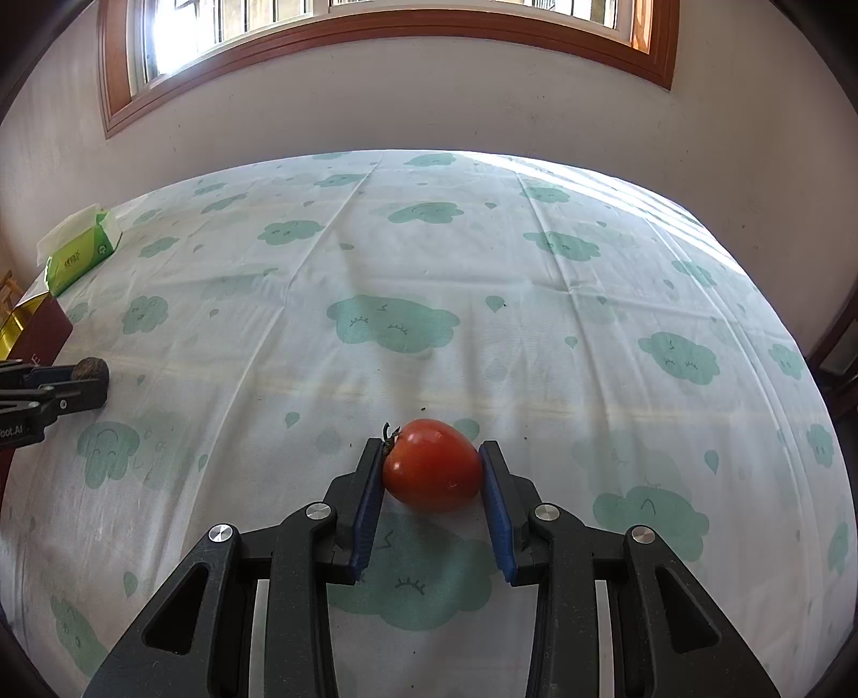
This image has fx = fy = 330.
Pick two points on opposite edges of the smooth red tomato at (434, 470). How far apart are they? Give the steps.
True span ≈ 3.0 cm
Edge pixels: (415, 509), (455, 429)
Span in the image = √((455 − 415)² + (509 − 429)²) = 89 px
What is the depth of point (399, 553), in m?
0.104
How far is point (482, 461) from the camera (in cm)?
10.9
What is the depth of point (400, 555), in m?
0.104
